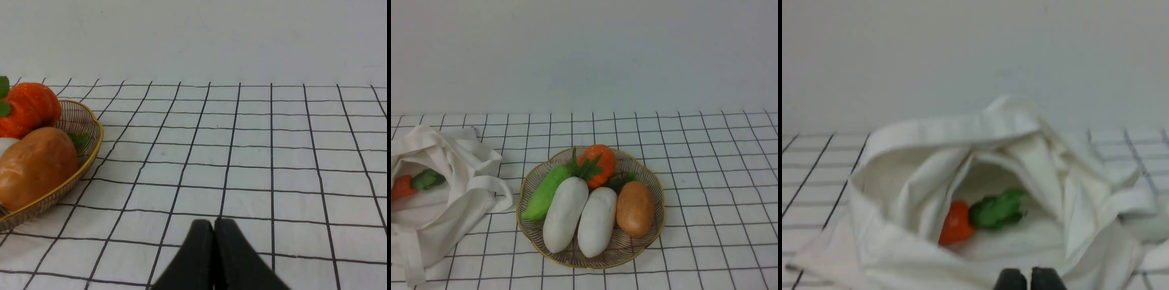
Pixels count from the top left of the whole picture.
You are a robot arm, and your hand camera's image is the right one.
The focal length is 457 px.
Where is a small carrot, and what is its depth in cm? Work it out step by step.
Pixel: (957, 223)
Edges: (953, 244), (966, 203)
Size in pixels = √((966 − 953)² + (244 − 203)²) = 43 px
True size ≈ 3.7 cm
Depth = focal length × true size / size in pixels = 457 × 3.7 / 43 = 39.3 cm
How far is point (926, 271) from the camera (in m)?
0.271
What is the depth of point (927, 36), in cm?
52.3
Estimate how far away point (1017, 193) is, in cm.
41.2
